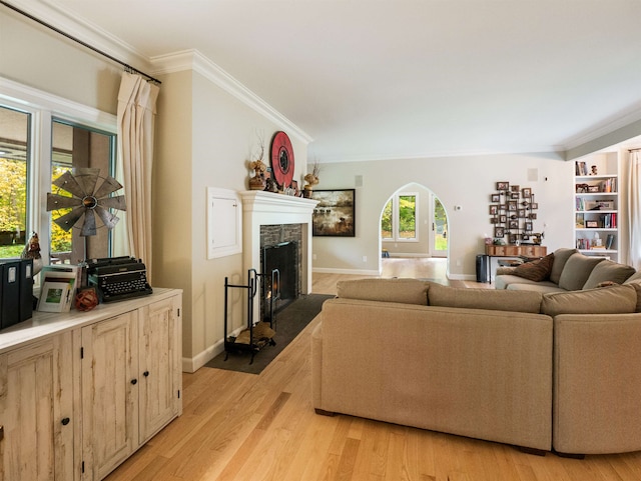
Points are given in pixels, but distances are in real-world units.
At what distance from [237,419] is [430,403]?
121 cm

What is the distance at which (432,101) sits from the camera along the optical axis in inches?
153

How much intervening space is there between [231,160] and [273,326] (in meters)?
1.93

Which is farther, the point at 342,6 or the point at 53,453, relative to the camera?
the point at 342,6

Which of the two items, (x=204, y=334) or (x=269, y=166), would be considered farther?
(x=269, y=166)

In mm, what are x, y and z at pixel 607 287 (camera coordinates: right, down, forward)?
(1669, 274, 1917)

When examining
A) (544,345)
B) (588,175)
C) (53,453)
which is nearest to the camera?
(53,453)

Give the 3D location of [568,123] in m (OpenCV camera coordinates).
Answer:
(3.65, -1.73, 4.85)

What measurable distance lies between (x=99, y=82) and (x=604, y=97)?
16.9 ft

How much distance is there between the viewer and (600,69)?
3.11 metres

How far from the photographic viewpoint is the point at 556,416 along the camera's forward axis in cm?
173

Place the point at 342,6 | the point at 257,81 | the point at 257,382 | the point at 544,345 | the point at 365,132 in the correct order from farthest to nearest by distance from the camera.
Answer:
1. the point at 365,132
2. the point at 257,81
3. the point at 257,382
4. the point at 342,6
5. the point at 544,345

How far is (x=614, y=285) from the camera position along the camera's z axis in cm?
199

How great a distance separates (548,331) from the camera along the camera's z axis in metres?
1.72

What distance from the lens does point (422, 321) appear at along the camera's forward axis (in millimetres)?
1895

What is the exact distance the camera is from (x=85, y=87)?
2.36 metres

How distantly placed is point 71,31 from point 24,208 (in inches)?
48.7

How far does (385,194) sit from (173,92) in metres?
5.07

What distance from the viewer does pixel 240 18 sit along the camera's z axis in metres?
2.25

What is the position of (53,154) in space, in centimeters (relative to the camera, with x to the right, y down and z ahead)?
(-184, -59, 227)

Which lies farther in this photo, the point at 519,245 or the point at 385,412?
the point at 519,245

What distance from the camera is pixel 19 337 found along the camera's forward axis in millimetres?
1291

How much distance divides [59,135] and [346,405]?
2699mm
